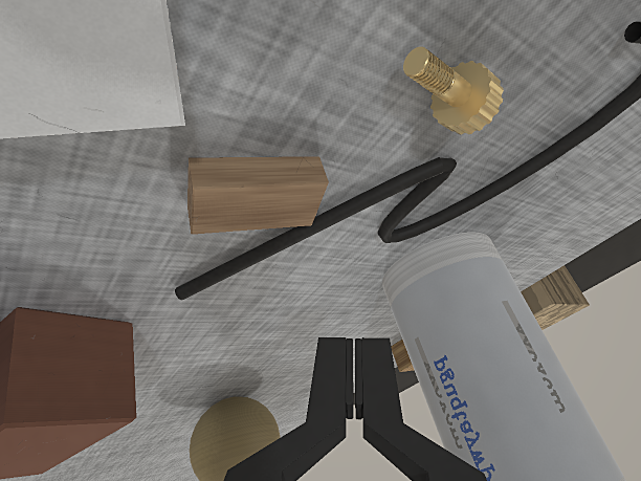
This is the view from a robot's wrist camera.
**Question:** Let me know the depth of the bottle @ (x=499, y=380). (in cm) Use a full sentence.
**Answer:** The depth of the bottle @ (x=499, y=380) is 18 centimeters.

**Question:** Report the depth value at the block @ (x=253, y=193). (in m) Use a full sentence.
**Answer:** The block @ (x=253, y=193) appears at a camera distance of 0.13 meters.

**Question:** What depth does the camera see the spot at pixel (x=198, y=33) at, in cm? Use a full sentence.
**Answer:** The distance between the lens and the spot at pixel (x=198, y=33) is 10 centimeters.

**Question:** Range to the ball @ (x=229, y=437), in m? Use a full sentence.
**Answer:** The range from the camera to the ball @ (x=229, y=437) is 0.31 meters.

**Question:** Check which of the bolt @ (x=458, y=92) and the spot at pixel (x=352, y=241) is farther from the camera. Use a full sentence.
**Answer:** Comparing how far the bolt @ (x=458, y=92) and the spot at pixel (x=352, y=241) are from the camera, the farther is the spot at pixel (x=352, y=241).

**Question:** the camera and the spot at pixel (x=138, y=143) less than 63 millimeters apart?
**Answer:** nope

